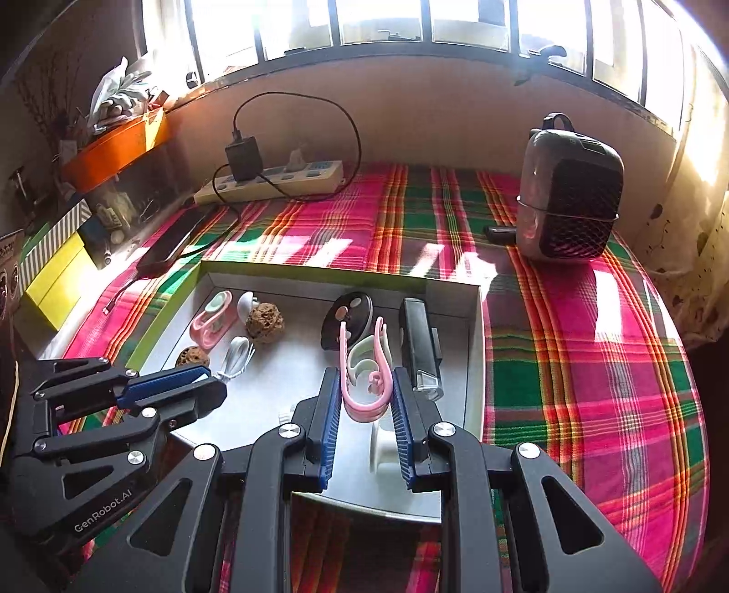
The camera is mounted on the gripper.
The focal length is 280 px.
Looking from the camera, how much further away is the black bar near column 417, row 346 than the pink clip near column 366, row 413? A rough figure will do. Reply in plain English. With the pink clip near column 366, row 413 set to zero depth, the black bar near column 417, row 346 sits at 0.06 m.
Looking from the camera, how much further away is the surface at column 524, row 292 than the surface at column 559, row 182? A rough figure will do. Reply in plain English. With the surface at column 559, row 182 set to zero depth, the surface at column 524, row 292 sits at 0.05 m.
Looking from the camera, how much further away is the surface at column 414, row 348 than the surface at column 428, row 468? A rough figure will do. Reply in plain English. With the surface at column 428, row 468 set to zero depth, the surface at column 414, row 348 sits at 0.09 m.
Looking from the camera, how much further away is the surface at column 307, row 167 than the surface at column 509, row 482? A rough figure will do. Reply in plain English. With the surface at column 509, row 482 set to zero depth, the surface at column 307, row 167 sits at 0.33 m.
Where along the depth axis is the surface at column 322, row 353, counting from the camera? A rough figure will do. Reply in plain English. Measured from the camera, the surface at column 322, row 353 is 0.19 m away.
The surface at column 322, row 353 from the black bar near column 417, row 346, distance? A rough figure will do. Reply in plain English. The distance separating the surface at column 322, row 353 and the black bar near column 417, row 346 is roughly 0.07 m.
